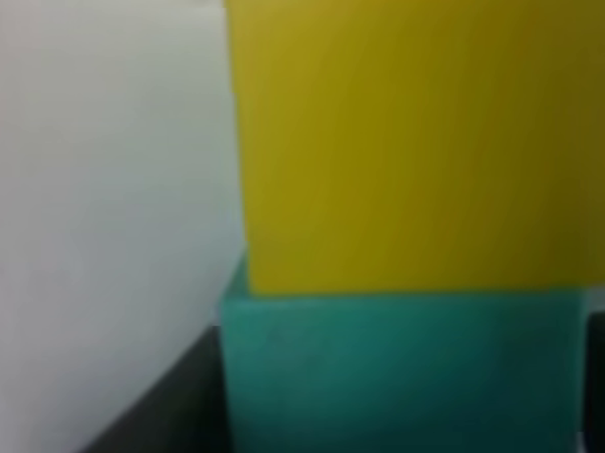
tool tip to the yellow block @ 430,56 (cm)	5.5
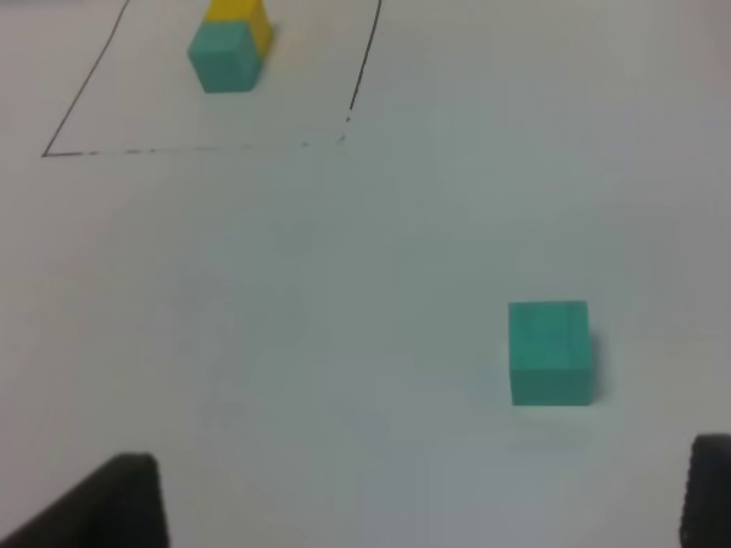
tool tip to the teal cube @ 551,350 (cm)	25.8
